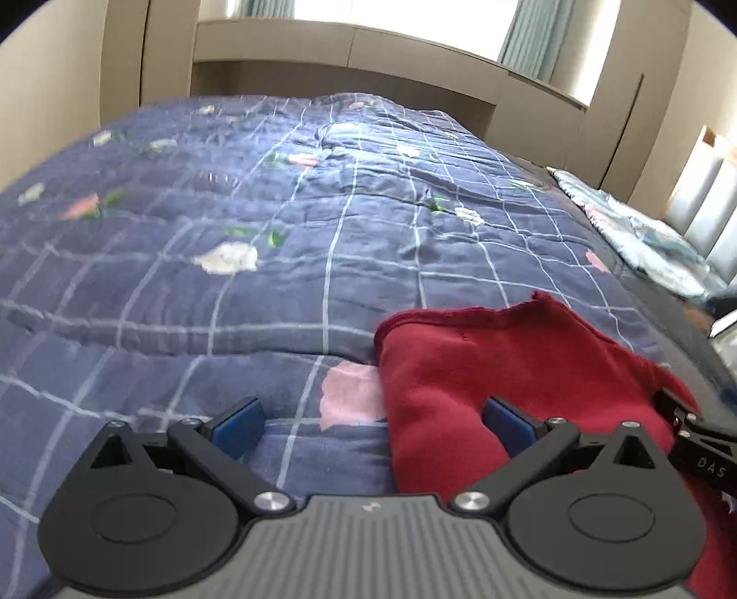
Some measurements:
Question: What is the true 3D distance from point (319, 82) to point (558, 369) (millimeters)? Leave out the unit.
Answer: 1626

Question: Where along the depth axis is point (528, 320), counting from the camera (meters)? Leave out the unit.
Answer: 0.195

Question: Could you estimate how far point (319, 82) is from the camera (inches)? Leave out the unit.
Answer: 51.0

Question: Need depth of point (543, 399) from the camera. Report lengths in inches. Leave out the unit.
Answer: 6.7

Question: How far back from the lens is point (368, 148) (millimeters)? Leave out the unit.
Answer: 508

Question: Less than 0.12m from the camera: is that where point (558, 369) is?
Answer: no

